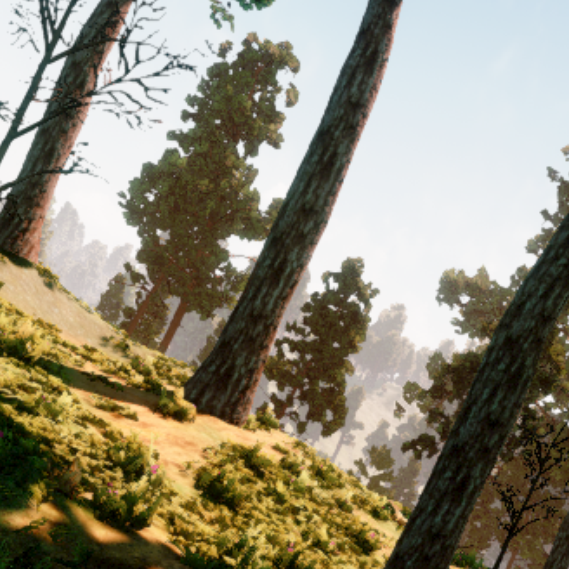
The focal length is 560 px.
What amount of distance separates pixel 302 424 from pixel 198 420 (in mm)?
29662

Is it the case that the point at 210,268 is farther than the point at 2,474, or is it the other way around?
the point at 210,268

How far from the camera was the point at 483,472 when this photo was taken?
5.88m

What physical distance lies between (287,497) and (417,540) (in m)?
3.02

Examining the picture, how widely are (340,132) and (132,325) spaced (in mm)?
45335

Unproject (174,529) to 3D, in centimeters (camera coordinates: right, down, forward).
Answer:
(-101, 225, 486)

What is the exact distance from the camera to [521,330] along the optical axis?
630 centimetres

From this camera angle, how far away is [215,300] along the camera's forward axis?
5087 cm

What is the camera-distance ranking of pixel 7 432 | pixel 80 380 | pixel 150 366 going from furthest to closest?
1. pixel 150 366
2. pixel 80 380
3. pixel 7 432

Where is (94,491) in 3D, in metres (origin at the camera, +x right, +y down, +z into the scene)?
(-1.57, 1.73, 4.52)

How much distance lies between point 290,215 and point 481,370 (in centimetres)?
681

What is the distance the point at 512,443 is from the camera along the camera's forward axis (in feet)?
118

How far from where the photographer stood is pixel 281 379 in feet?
142

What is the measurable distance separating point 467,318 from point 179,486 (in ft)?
197

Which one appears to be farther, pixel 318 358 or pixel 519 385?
pixel 318 358

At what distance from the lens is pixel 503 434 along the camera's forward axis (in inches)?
235

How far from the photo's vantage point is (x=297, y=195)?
12.5 metres

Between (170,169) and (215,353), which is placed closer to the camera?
(215,353)

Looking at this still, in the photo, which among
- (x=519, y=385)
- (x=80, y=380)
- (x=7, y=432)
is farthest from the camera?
(x=80, y=380)

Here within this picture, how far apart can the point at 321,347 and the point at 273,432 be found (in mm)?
27195

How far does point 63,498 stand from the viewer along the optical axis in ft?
13.7

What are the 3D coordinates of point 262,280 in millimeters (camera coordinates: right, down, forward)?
(-421, -11, 12044)

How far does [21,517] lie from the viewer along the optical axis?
12.0 feet
